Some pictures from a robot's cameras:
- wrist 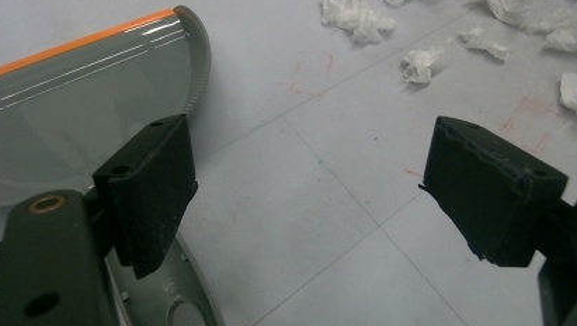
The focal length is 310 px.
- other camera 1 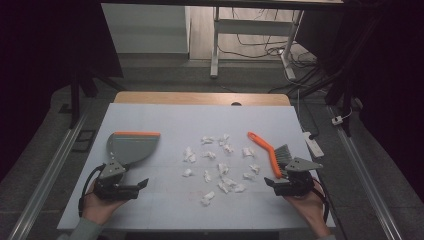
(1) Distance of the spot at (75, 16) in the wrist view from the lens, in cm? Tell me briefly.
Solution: 24.7 centimetres.
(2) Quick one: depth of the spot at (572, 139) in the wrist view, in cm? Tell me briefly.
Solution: The camera is 19.7 centimetres from the spot at (572, 139) in the wrist view.
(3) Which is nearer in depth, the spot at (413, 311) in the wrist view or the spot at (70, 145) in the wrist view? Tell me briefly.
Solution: The spot at (413, 311) in the wrist view, by the look of it.
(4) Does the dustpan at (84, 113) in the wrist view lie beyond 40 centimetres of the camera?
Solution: Nope.
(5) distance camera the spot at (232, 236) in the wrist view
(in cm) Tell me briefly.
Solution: I'd estimate 16.2 centimetres.
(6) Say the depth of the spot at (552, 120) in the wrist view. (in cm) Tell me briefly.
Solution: 20.5 centimetres.
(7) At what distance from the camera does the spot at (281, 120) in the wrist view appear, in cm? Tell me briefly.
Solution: About 20.1 centimetres.
